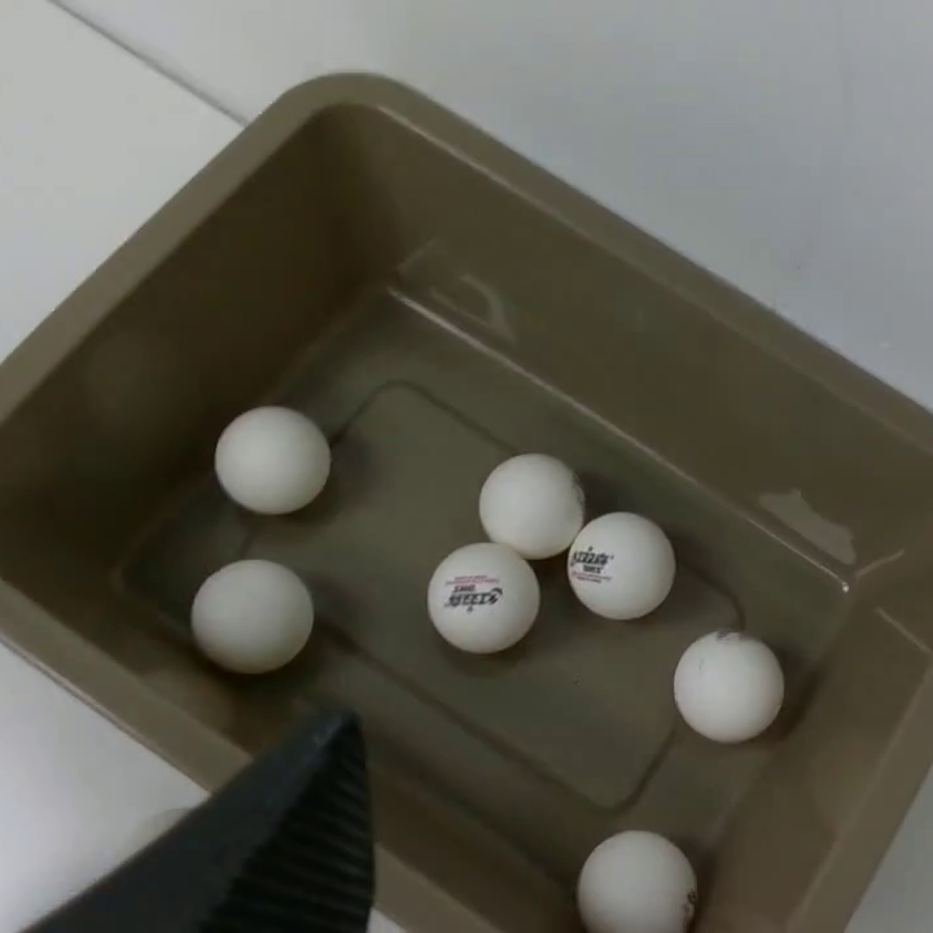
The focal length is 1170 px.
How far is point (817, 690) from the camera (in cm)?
42.0
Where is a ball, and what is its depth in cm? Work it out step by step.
Location: (254, 607)
Edges: (191, 616), (312, 616)
Span in the image = 312 − 191 = 121 px
Physical span ≈ 3.8 cm
Depth = focal length × physical span / span in the image = 1170 × 3.8 / 121 = 36.7 cm
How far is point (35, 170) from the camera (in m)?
0.497
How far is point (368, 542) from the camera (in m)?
0.441
